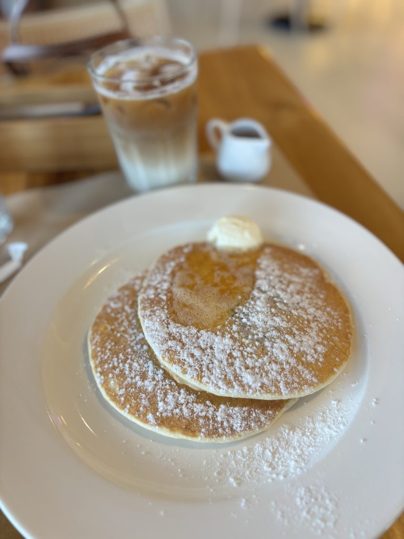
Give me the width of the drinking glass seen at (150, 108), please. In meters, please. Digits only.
0.071
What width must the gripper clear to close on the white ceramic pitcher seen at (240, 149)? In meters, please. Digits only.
0.051
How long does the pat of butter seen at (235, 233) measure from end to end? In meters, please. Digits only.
0.038
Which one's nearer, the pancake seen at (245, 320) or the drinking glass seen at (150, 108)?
pancake
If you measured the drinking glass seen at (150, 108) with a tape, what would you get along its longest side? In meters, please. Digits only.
0.115
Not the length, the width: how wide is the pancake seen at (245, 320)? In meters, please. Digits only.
0.132
